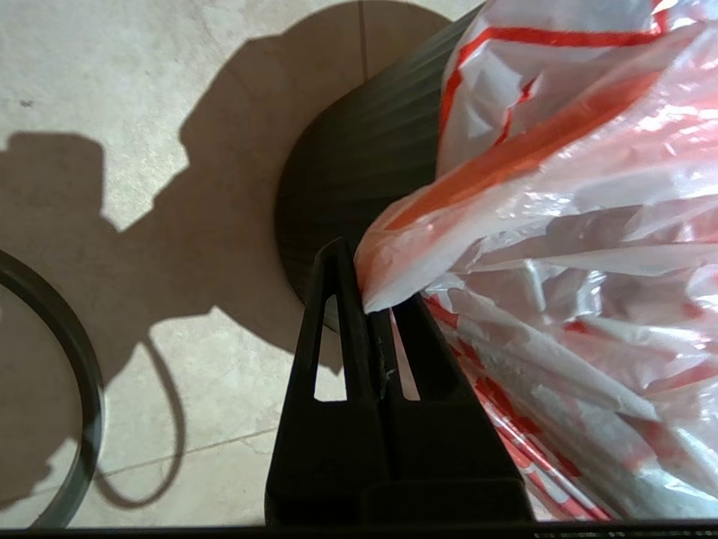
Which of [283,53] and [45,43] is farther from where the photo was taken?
[283,53]

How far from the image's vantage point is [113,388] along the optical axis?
0.329 m

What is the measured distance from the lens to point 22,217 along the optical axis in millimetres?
295

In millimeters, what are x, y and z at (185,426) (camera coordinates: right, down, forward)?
(-131, 118, 354)

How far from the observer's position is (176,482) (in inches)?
13.98

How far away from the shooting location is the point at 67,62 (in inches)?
11.60

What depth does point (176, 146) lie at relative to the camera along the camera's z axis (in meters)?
0.328

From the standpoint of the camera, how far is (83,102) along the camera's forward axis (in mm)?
301

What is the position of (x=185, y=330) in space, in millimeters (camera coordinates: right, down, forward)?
(-128, 45, 346)

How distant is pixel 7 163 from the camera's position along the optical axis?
0.287 metres

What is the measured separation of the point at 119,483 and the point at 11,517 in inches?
2.84

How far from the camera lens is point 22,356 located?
0.303m

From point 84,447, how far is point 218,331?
4.80 inches

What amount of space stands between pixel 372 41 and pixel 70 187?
24.8cm

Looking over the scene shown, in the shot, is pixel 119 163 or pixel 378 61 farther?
pixel 378 61

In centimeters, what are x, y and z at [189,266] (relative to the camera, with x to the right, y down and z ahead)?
(-12.4, -0.2, 34.2)

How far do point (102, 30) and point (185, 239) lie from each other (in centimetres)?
14.6

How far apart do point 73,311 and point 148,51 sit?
183mm

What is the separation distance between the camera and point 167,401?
0.346 meters

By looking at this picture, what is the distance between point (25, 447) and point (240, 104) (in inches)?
11.12

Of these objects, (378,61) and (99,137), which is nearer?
(99,137)
